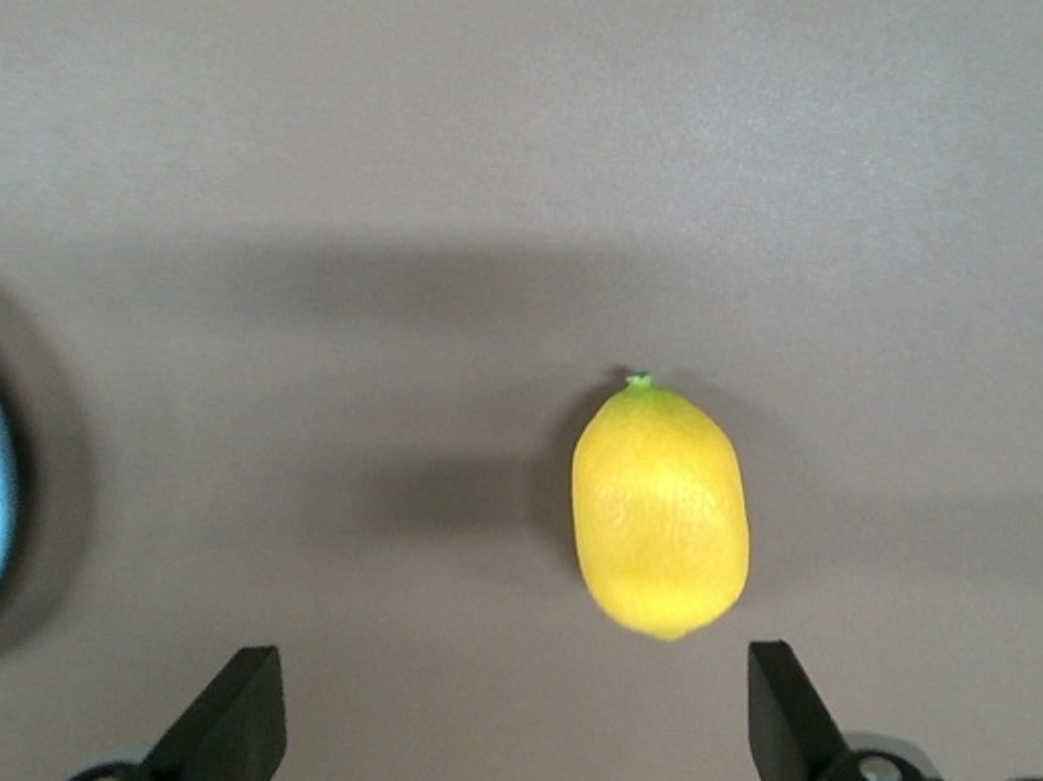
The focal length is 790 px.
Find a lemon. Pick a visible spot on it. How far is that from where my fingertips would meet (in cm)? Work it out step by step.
Where the fingertips would meet: at (516, 653), depth ≈ 16.4 cm
Lemon: at (659, 512), depth ≈ 24.5 cm
Forward = object depth - fingertip depth = 24.5 - 16.4 = 8.1 cm
Right of the fingertips ≈ 3.9 cm
Down from the fingertips ≈ -1.4 cm
Distance = sqrt(forward^2 + right^2 + down^2) = sqrt(8.1^2 + 3.9^2 + (-1.4)^2) = 9.1 cm
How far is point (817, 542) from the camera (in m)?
0.307
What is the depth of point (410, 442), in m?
0.312
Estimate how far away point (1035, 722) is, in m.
0.313
